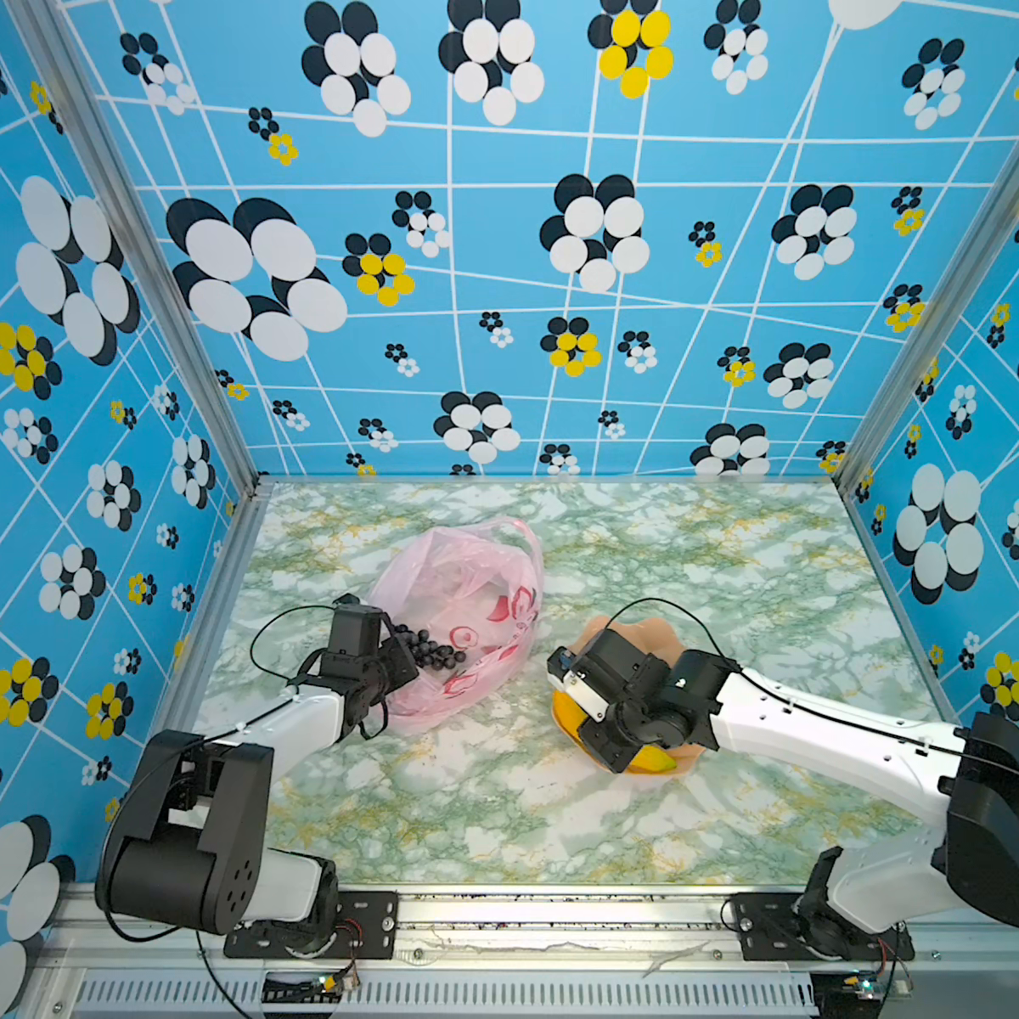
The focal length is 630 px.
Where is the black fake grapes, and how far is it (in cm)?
(427, 653), 95.1 cm
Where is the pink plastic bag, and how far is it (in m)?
(475, 587), 1.051 m
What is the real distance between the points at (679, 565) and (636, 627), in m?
0.180
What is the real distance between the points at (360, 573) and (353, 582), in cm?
1.9
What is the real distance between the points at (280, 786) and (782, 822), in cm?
67.8
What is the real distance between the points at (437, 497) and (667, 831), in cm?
69.1
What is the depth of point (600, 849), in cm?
80.9
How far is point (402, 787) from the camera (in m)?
0.859
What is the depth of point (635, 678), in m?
0.629
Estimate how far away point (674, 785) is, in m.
0.860
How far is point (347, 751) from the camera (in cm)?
89.1
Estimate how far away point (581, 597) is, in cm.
105.8
